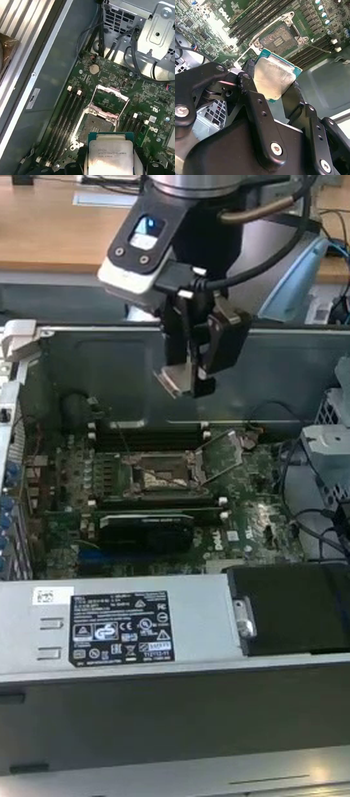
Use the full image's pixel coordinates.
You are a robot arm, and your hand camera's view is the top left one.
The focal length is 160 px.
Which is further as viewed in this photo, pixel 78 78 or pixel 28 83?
pixel 78 78

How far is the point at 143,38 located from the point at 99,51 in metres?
0.116

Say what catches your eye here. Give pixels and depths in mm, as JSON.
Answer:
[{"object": "green motherboard", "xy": [163, 110], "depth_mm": 300}]

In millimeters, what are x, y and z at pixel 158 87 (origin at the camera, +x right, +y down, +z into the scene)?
(141, 1, 306)

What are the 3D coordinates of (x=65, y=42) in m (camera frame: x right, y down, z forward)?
(-0.031, -0.066, 0.238)

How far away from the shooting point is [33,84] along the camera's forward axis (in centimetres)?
17.8

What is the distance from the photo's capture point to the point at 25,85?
178 millimetres

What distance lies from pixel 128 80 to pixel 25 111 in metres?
0.197

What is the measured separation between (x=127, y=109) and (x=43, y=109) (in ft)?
0.516

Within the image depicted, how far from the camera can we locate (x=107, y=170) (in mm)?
145

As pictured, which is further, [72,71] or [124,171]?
[72,71]

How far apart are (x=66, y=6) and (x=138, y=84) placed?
7.84 inches

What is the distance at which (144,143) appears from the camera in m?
0.298

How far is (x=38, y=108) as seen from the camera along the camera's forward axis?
247mm

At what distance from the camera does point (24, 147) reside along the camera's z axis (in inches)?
10.42

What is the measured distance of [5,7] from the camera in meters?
0.387

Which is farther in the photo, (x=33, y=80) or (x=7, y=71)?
(x=7, y=71)

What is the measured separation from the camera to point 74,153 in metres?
0.311
